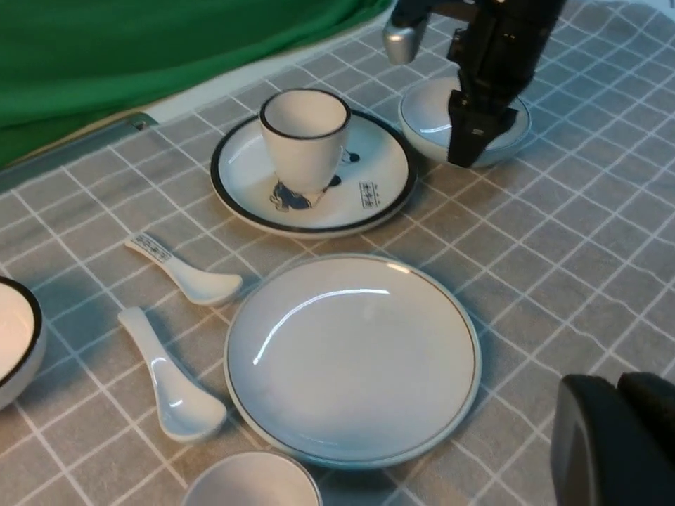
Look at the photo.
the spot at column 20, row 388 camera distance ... 41.1 centimetres
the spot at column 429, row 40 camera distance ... 79.0 centimetres
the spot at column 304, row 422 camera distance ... 42.5 centimetres
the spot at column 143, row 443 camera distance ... 42.1 centimetres
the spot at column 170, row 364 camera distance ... 45.5 centimetres
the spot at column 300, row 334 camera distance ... 47.5 centimetres
